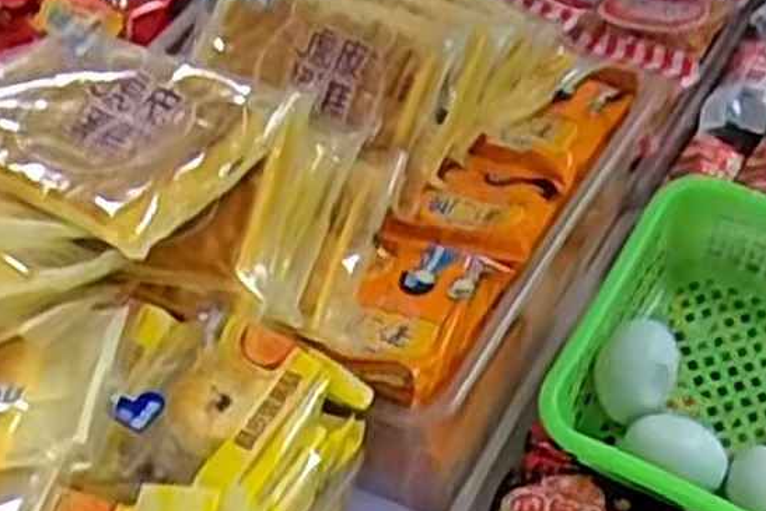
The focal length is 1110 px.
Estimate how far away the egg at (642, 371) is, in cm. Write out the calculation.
Edge pixels: (631, 319), (631, 423)
Actual size ≈ 6.0 cm
Apparent size = 423 - 319 = 104 px
Depth = focal length * actual size / apparent size = 1110 * 6.0 / 104 = 64.0 cm
